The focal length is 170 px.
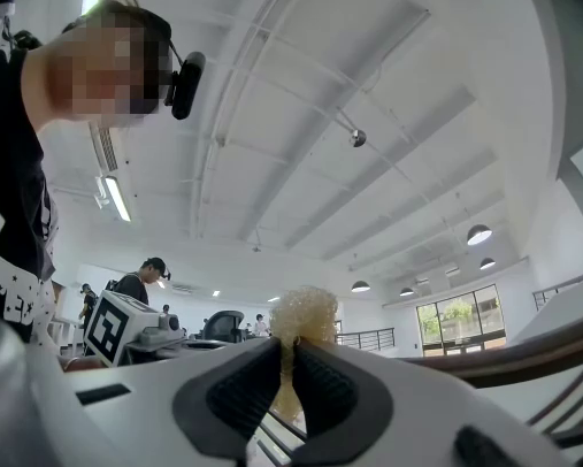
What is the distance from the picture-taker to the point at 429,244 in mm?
4907

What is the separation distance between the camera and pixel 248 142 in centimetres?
264.6

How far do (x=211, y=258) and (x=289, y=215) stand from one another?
266.6 cm

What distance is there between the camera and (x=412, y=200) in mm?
3857

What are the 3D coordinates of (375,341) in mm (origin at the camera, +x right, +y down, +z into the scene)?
(3306, 4104, 5621)

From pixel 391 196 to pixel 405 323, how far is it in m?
5.821

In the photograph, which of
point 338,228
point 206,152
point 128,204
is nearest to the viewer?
point 206,152

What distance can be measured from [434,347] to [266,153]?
9.141 metres

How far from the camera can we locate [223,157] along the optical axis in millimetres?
2809

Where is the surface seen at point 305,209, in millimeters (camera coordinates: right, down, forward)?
(343, -588, 4316)

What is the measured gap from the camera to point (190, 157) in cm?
259.5

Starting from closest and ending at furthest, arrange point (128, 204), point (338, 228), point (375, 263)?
point (128, 204), point (338, 228), point (375, 263)

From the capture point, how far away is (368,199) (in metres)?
3.893

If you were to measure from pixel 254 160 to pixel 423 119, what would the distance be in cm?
296.7

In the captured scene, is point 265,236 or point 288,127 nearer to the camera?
point 288,127

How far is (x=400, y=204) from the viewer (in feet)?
13.092

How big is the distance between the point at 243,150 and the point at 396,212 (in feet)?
12.848

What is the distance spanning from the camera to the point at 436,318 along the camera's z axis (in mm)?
5345

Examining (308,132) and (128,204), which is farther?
(128,204)

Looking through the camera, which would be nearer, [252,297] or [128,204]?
[128,204]

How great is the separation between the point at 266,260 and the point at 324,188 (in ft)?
9.919

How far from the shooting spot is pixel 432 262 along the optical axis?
5.390 metres

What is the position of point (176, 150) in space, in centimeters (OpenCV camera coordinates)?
(-185.6, -140.5, 243.2)
